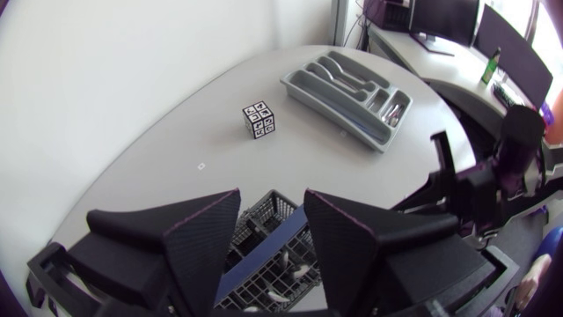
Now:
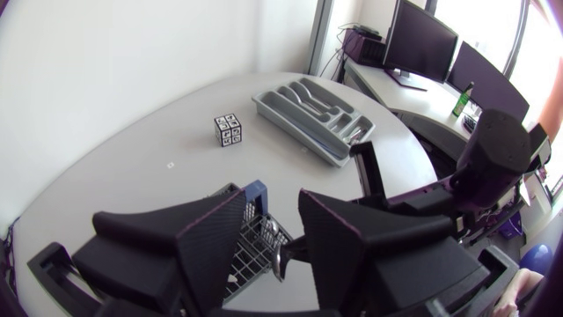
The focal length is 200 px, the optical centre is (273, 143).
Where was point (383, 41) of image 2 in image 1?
[405, 5]
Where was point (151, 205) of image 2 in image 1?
hidden
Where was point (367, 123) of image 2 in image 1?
[403, 98]
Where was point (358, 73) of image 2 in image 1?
[384, 40]
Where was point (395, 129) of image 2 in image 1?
[430, 101]
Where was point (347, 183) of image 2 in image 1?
[390, 168]
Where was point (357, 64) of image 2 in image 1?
[382, 30]
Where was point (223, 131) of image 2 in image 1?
[254, 123]
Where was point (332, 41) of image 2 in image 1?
[352, 7]
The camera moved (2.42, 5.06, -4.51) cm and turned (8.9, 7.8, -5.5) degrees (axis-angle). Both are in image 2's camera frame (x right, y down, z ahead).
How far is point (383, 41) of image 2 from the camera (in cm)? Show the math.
In image 1: (405, 5)
Lens distortion: too large to triangulate
Depth by eye: about 109.3 cm
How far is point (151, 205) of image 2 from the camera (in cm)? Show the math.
In image 1: hidden, so can't triangulate
Depth by eye: about 39.3 cm
